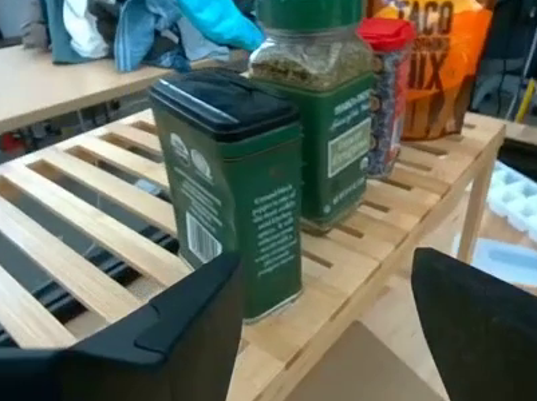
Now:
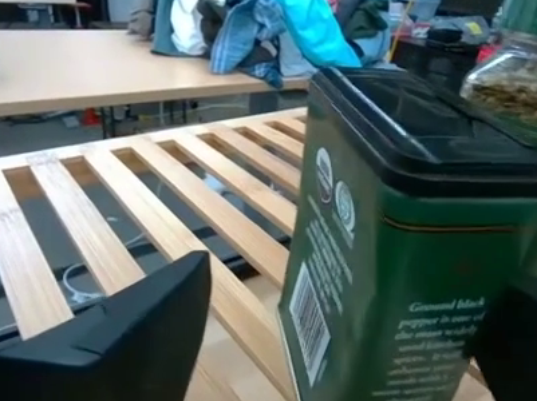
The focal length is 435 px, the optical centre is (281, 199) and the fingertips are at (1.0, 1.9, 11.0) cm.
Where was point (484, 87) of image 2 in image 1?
[258, 64]
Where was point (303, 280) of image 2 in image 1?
[190, 222]
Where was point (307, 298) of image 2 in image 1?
[198, 232]
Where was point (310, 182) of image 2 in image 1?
[171, 158]
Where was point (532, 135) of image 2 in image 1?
[287, 90]
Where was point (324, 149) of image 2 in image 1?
[174, 133]
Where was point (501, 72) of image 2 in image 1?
[265, 53]
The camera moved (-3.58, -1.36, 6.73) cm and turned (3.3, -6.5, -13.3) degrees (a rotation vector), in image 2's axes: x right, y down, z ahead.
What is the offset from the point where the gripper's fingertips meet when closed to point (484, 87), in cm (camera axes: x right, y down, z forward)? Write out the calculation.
Match in image 1: (258, 64)
Lens distortion: small
Without the rotation = (258, 64) rotated by (-3.3, 6.5, 13.3) degrees = (335, 94)
Shift in x = 335 - 484 = -149 px
Pixels from centre = 335 - 281 = 54 px
Depth = (focal length * move right - pixels from centre * move ahead) / shift = (435 * (-3.58) - 54 * 6.73) / (-149) = (-1557.3 - 363.42) / (-149) = -1920.72 / (-149) = 12.9 cm
Right of the camera = (x - centre x) * depth / focal length = (484 - 281) * 12.9 / 435 = 6.0 cm
Down from the camera = (y - centre y) * depth / focal length = (87 - 199) * 12.9 / 435 = -3.3 cm
Offset = (right, down, depth) - fingertips = (6.0, -3.3, 12.9) - (1.0, 1.9, 11.0) = (5.0, -5.2, 1.9) cm
Between the fingers? no
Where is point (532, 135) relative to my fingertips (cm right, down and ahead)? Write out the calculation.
Match in image 1: (287, 90)
Lens distortion: small
Without the rotation = (287, 90) rotated by (-3.3, 6.5, 13.3) degrees = (358, 125)
Shift in x = 358 - 532 = -174 px
Pixels from centre = 358 - 281 = 77 px
Depth = (focal length * move right - pixels from centre * move ahead) / shift = (435 * (-3.58) - 77 * 6.73) / (-174) = (-1557.3 - 518.21) / (-174) = -2075.51 / (-174) = 11.9 cm
Right of the camera = (x - centre x) * depth / focal length = (532 - 281) * 11.9 / 435 = 6.9 cm
Down from the camera = (y - centre y) * depth / focal length = (135 - 199) * 11.9 / 435 = -1.8 cm
Offset = (right, down, depth) - fingertips = (6.9, -1.8, 11.9) - (1.0, 1.9, 11.0) = (5.9, -3.7, 0.9) cm
Between the fingers? no
